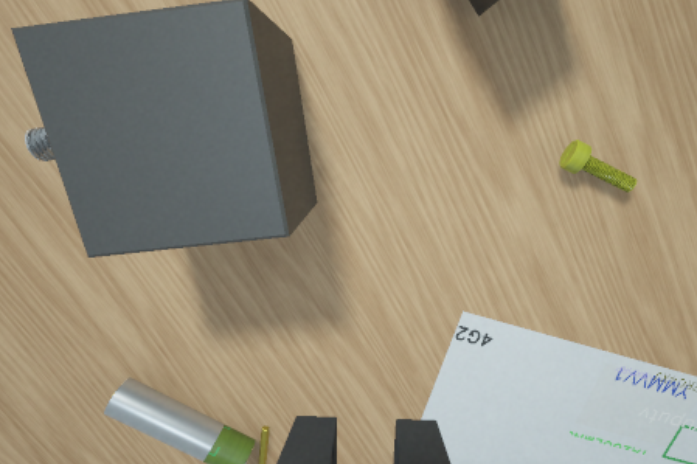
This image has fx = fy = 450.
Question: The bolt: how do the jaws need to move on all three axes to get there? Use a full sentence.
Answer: In the tool frame, the bolt is offset from the fingertips by 3.3 inches to the right, 2.3 inches up and 3.3 inches forward.

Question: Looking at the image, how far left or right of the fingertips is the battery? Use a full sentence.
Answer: Seen from the wrist camera, the battery is offset from the fingertips by 3.3 inches to the left.

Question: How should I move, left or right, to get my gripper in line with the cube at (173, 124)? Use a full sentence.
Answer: The lateral correction needed for the cube at (173, 124) is to the left.

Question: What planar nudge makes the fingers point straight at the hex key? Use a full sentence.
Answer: Lining the jaws up with the hex key requires a translation of 2.1 inches to the left and 3.2 inches down.

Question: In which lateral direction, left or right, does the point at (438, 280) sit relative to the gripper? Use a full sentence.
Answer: To reach the point at (438, 280), the hand has to go right.

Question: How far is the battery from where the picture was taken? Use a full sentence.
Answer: The battery sits 7.9 inches from the camera.

